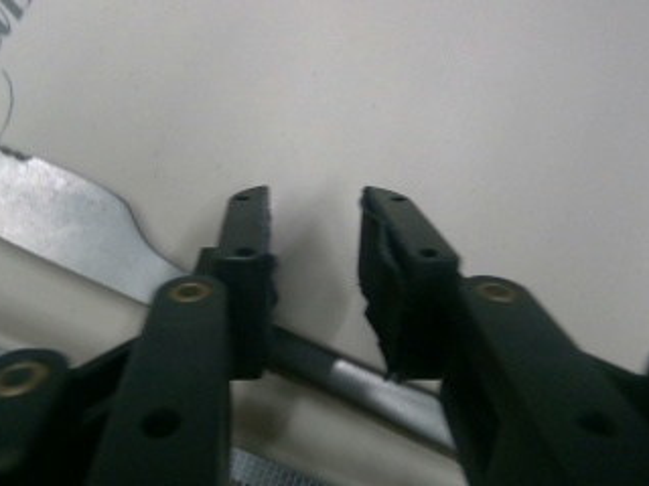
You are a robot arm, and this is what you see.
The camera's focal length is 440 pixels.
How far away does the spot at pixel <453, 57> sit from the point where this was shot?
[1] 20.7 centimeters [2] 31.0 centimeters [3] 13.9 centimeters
3
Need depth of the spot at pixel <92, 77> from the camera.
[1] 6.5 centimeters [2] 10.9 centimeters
2
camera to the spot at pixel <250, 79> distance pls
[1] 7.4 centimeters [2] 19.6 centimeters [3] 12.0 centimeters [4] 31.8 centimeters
3
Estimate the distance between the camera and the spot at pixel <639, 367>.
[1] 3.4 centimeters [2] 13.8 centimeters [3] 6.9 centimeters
2
